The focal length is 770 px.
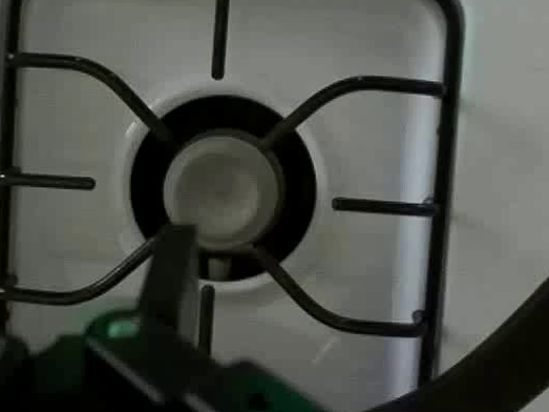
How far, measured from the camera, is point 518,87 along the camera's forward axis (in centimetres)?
37.7

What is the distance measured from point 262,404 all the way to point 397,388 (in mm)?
328

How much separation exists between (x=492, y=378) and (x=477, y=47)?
0.17 metres

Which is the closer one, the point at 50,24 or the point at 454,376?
the point at 454,376

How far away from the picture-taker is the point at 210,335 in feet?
1.35

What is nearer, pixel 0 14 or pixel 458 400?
pixel 458 400

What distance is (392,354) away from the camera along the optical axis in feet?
1.33

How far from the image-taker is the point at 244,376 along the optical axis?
3.84 inches

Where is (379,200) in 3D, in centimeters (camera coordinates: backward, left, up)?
(-40.0, -5.4, 0.3)

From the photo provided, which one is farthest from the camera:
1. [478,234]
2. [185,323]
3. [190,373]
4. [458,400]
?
[478,234]

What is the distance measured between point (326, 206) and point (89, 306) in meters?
0.14

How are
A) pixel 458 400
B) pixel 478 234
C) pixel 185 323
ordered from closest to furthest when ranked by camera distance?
pixel 185 323 → pixel 458 400 → pixel 478 234

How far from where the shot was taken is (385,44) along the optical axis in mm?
388

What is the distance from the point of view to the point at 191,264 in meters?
0.14

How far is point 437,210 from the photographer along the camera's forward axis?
0.39 meters

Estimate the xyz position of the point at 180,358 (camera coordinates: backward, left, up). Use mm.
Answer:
(-107, 13, -21)

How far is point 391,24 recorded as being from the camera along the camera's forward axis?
1.266 feet

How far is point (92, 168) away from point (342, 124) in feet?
0.44

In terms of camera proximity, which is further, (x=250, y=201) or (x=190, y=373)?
(x=250, y=201)

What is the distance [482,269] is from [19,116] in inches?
9.90

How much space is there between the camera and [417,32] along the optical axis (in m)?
0.39

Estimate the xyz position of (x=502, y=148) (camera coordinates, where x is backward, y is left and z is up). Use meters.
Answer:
(-0.381, -0.112, 0.028)

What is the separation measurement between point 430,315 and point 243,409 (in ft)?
1.04
